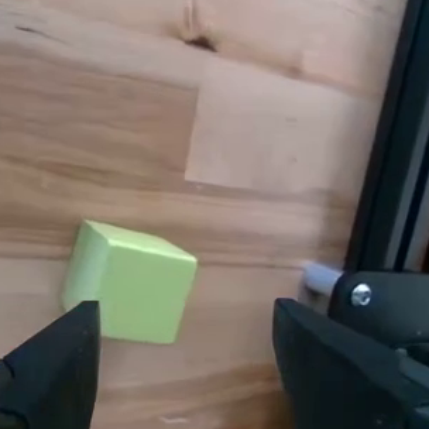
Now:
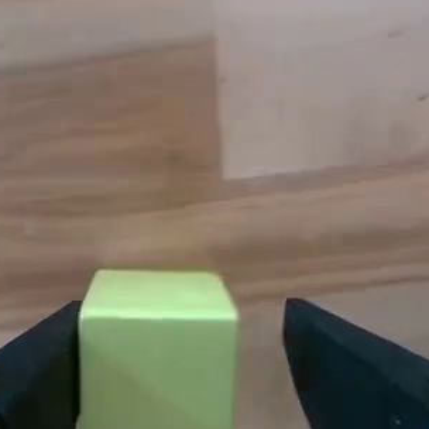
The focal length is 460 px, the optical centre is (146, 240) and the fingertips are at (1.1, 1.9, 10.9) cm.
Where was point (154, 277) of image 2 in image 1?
[128, 231]
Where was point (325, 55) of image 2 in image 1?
[254, 120]
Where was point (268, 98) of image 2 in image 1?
[220, 136]
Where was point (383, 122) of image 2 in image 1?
[273, 169]
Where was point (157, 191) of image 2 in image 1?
[141, 176]
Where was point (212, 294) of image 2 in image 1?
[174, 248]
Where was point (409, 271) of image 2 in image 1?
[263, 261]
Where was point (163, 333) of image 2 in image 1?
[153, 262]
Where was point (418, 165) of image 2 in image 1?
[283, 198]
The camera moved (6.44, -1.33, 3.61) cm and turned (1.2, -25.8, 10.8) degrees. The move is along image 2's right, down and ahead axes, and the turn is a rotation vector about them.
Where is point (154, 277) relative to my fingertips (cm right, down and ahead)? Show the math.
Same point in image 1: (128, 231)
Lens distortion: small
Corrected for the turn = (128, 231) rotated by (-1.2, 25.8, -10.8) degrees = (345, 223)
Parallax in x = 345 - 154 = 191 px
Pixels from centre = 345 - 146 = 199 px
Depth = (focal length × move right - pixels from centre × move ahead) / parallax = (460 × 6.44 - 199 × 3.61) / 191 = (2962.4 - 718.39) / 191 = 2244.01 / 191 = 11.7 cm
Right of the camera = (x - centre x) × depth / focal length = (154 - 146) × 11.7 / 460 = 0.2 cm
Down from the camera = (y - centre y) × depth / focal length = (277 - 240) × 11.7 / 460 = 0.9 cm
Offset = (right, down, depth) - fingertips = (0.2, 0.9, 11.7) - (1.1, 1.9, 10.9) = (-0.9, -1.0, 0.8) cm
If I closed now, would that point be between the fingertips? maybe
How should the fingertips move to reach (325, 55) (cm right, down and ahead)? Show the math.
Same point in image 1: (254, 120)
Lens distortion: small
Corrected for the turn = (254, 120) rotated by (-1.2, 25.8, -10.8) degrees = (482, 59)
Parallax in x = 482 - 325 = 157 px
Pixels from centre = 482 - 146 = 336 px
Depth = (focal length × move right - pixels from centre × move ahead) / parallax = (460 × 6.44 - 336 × 3.61) / 157 = (2962.4 - 1212.96) / 157 = 1749.44 / 157 = 11.1 cm
Right of the camera = (x - centre x) × depth / focal length = (325 - 146) × 11.1 / 460 = 4.3 cm
Down from the camera = (y - centre y) × depth / focal length = (55 - 240) × 11.1 / 460 = -4.5 cm
Offset = (right, down, depth) - fingertips = (4.3, -4.5, 11.1) - (1.1, 1.9, 10.9) = (3.2, -6.4, 0.2) cm
If I closed now, would that point be between the fingertips? no
